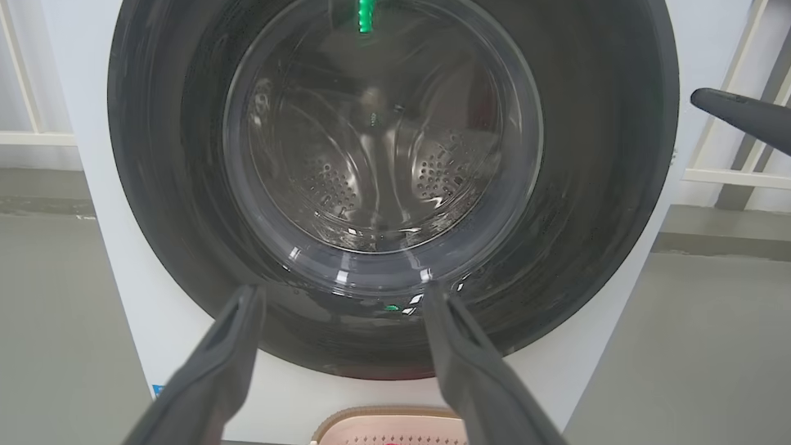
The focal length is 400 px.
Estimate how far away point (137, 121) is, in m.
0.34
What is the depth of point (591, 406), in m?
0.68
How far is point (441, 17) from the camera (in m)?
0.33
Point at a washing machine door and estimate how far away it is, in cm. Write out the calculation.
Location: (164, 190)
Edge pixels: (115, 161), (670, 161)
Size in the image = 670 - 115 = 555 px
Real size ≈ 47.3 cm
Distance = focal length × real size / size in the image = 400 × 47.3 / 555 = 34.1 cm
